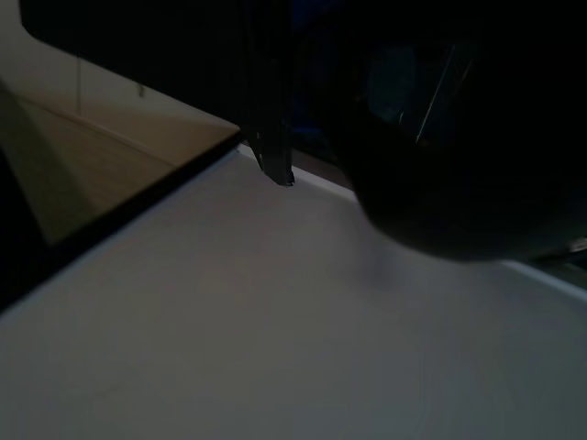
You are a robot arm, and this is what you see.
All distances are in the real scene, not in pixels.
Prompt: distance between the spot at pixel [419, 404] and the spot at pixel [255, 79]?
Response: 34.7 centimeters

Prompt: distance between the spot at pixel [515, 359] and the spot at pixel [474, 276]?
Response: 16.6 centimeters

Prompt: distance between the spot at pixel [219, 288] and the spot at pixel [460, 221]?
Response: 34.2 centimeters

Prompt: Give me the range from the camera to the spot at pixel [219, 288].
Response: Approximately 38.0 centimeters.

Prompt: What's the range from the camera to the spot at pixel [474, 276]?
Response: About 57.9 centimeters from the camera.

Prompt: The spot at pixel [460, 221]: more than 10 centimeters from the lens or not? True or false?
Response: False.

